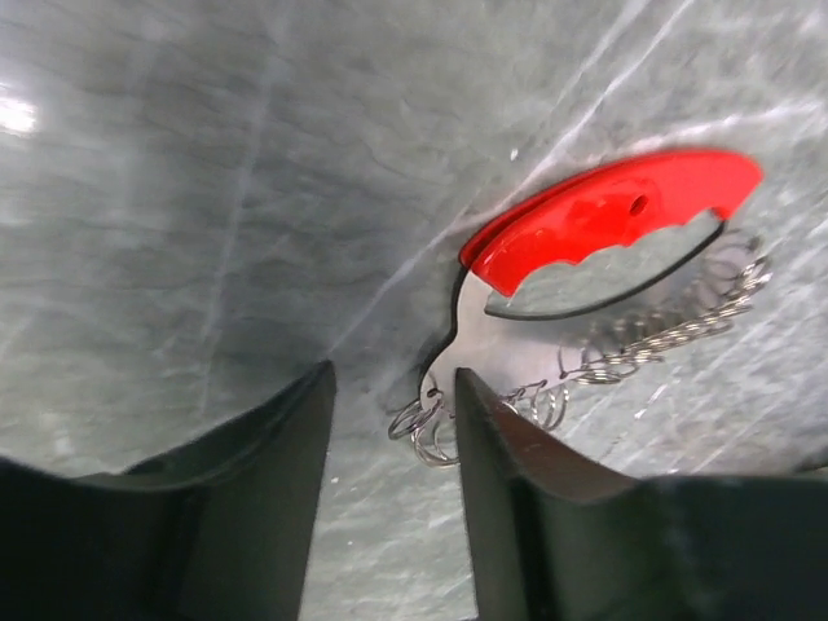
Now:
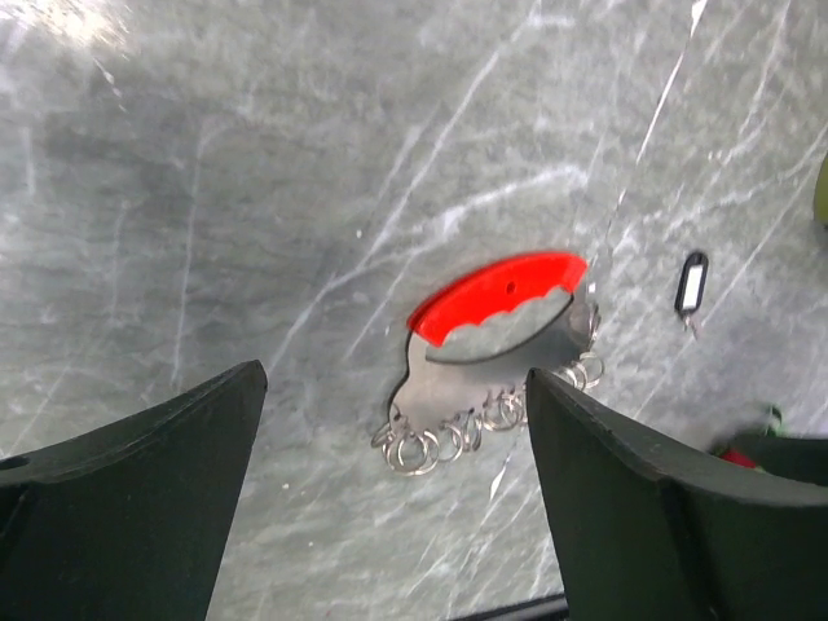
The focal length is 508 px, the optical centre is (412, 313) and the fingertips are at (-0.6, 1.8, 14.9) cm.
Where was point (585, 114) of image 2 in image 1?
out of view
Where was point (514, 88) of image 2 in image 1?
out of view
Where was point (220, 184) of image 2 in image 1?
[327, 27]
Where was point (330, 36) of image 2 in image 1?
out of view
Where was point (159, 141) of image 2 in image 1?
out of view
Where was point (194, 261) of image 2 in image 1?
[262, 157]
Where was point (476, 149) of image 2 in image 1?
[713, 47]
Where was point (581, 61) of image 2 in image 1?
out of view
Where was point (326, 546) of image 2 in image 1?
[368, 546]
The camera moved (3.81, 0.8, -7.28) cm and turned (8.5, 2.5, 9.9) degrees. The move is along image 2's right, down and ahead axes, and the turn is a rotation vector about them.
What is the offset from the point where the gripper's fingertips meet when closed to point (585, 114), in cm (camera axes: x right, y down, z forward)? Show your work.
Match in image 1: out of view, so can't triangulate
Depth by eye ≈ 25.9 cm
Right of the camera ≈ 8.9 cm
Down from the camera ≈ -10.3 cm
Offset = (right, down, depth) − fingertips = (8.9, -10.3, 25.9) − (-0.6, 1.8, 14.9) = (9.5, -12.1, 11.0) cm
Between the fingers? no
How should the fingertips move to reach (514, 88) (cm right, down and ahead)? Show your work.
Match in image 1: out of view, so can't triangulate
Depth by eye ≈ 23.1 cm
Right of the camera = (x − centre x) × depth ÷ focal length = (514 − 412) × 23.1 ÷ 508 = 4.6 cm
Down from the camera = (y − centre y) × depth ÷ focal length = (88 − 313) × 23.1 ÷ 508 = -10.2 cm
Offset = (right, down, depth) − fingertips = (4.6, -10.2, 23.1) − (-0.6, 1.8, 14.9) = (5.2, -12.0, 8.2) cm
Between the fingers? no
